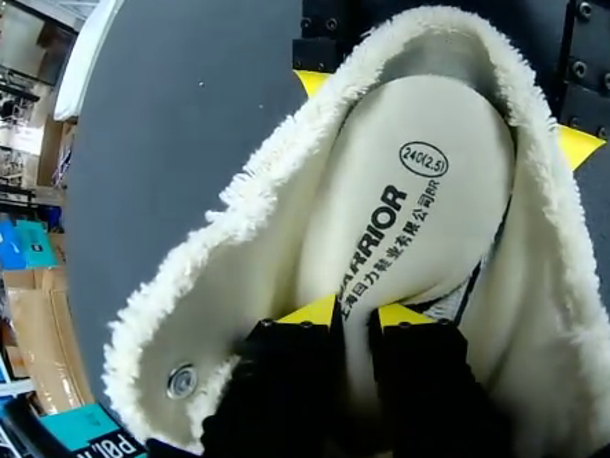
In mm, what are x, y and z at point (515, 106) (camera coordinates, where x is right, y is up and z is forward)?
(57, 33, 59)

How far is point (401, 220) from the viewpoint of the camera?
0.092 metres

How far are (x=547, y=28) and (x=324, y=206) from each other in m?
0.140

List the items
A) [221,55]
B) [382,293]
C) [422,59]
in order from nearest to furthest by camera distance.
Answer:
[422,59] → [382,293] → [221,55]

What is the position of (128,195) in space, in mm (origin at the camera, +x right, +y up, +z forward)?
(-145, 21, 204)

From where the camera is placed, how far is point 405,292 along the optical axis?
93 mm

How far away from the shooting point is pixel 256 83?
5.76 inches

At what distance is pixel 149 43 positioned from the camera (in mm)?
208

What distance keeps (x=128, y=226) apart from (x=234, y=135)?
0.127m

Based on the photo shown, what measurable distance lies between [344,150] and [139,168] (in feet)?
0.577

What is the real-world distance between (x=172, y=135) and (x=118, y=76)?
15.5cm

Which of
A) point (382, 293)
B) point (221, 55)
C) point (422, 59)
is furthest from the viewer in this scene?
point (221, 55)

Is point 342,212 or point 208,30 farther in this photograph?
point 208,30

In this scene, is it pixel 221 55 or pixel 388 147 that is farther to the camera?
pixel 221 55

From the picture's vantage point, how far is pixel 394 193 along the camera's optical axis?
9.2cm

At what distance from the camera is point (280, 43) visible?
140 millimetres

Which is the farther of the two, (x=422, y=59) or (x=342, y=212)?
(x=342, y=212)

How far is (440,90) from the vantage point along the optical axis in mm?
79

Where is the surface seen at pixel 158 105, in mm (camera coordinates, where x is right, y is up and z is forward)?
(-116, 88, 188)

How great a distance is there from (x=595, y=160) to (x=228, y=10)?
0.790 ft

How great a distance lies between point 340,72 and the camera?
7.4cm

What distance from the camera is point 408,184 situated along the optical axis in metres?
0.090
